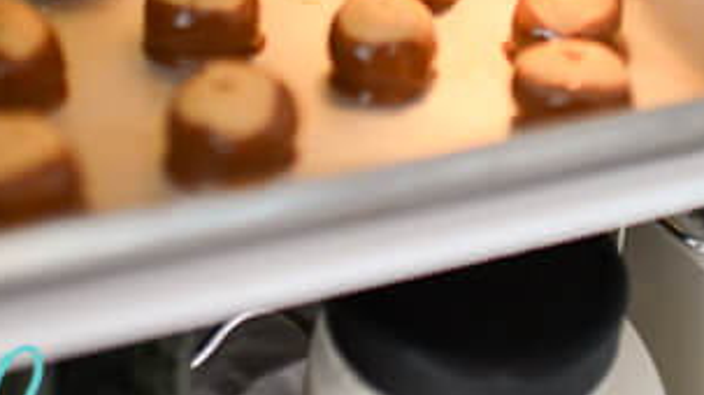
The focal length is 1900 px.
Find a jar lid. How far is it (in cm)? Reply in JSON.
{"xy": [491, 335], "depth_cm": 50.8}
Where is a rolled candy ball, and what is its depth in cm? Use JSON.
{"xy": [3, 173], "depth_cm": 44.3}
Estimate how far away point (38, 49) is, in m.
0.492
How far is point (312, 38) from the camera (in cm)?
54.0
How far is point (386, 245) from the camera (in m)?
0.468
